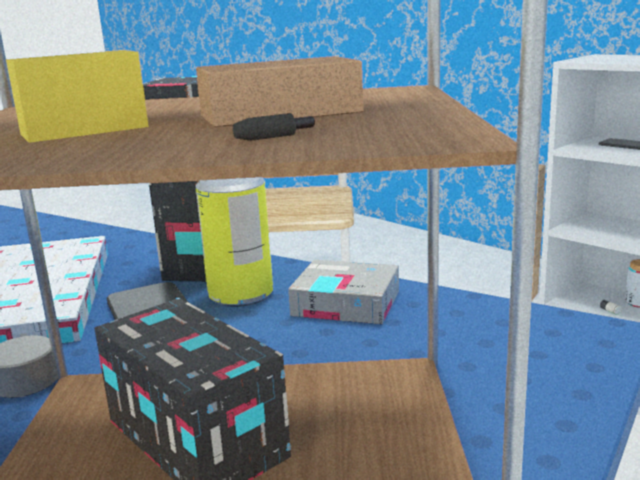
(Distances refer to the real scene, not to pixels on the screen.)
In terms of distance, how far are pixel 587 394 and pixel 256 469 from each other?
0.247 meters

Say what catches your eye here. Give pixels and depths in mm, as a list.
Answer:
- block (77, 94): 343 mm

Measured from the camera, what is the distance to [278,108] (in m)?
0.359

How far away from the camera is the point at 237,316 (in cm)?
65.0

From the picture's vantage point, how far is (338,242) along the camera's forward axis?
322.9 centimetres

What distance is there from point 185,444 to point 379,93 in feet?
0.816

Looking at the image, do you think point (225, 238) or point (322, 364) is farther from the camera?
point (225, 238)

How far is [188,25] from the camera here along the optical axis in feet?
14.105

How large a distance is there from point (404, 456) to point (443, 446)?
2.7cm

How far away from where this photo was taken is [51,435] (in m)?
0.471

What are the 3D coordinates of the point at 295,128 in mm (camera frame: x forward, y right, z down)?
(314, -11, -51)

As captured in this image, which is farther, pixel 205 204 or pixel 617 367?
pixel 205 204

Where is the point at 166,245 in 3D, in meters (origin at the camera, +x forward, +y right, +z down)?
(0.729, -0.164, 0.006)

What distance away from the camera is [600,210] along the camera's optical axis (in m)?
1.969

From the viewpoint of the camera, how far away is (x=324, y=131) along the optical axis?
32.6 cm

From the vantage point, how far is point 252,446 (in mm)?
410

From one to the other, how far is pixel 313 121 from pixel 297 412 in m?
0.241

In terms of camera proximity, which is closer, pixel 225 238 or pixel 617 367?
pixel 617 367
